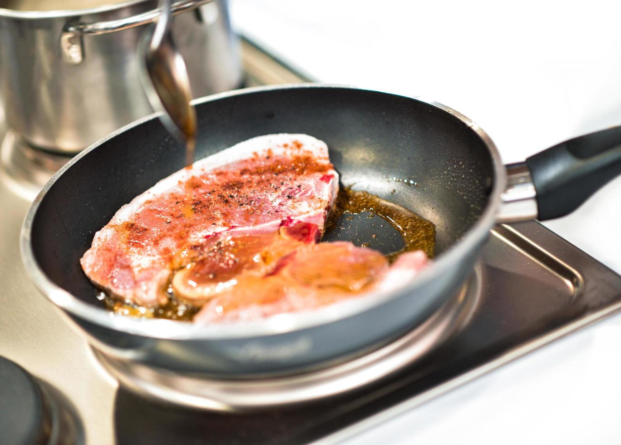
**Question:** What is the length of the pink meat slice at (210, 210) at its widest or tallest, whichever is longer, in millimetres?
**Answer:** 158 mm

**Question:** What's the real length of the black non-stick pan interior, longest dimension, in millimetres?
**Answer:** 266 mm

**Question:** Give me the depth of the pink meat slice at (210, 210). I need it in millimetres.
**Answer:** 528 mm

